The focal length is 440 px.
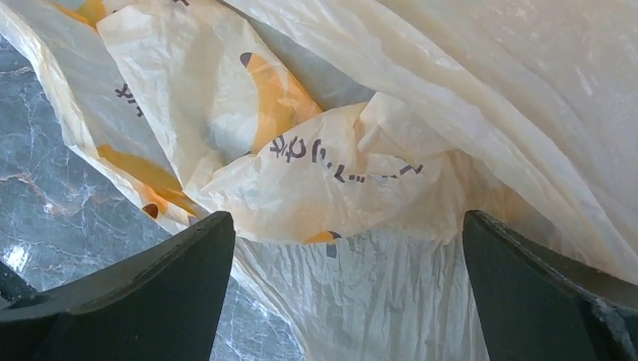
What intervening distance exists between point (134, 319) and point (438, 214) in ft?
0.369

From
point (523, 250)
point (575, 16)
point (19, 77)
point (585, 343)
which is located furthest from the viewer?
point (19, 77)

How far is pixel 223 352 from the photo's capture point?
0.206 metres

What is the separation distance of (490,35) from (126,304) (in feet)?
0.482

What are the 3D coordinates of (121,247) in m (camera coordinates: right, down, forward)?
(-0.099, 0.034, 0.229)

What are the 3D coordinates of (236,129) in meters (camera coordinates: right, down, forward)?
(-0.032, -0.021, 0.178)

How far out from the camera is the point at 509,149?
5.15 inches

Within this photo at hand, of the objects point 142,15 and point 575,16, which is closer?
point 575,16

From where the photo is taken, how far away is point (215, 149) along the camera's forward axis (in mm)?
181

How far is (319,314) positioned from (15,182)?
0.192m

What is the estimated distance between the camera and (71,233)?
0.790ft

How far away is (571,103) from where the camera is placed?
15.1 cm

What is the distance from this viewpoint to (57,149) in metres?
0.246

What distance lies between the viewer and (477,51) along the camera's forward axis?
0.155 m

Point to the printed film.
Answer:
(330,158)

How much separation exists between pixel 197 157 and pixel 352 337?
97 mm

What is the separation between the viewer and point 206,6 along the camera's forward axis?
17.7 cm

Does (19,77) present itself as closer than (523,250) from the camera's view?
No
